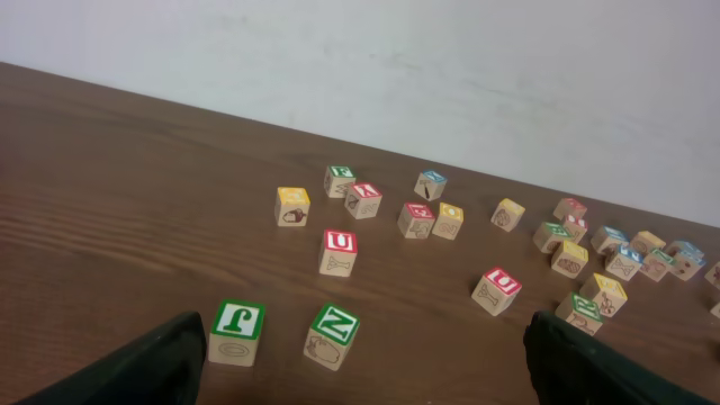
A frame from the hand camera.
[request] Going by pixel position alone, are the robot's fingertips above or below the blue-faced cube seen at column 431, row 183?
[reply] below
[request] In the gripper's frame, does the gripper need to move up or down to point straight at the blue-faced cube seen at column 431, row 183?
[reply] down
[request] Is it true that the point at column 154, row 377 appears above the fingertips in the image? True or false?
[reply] false
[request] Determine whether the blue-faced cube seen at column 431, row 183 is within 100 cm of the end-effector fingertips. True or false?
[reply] true
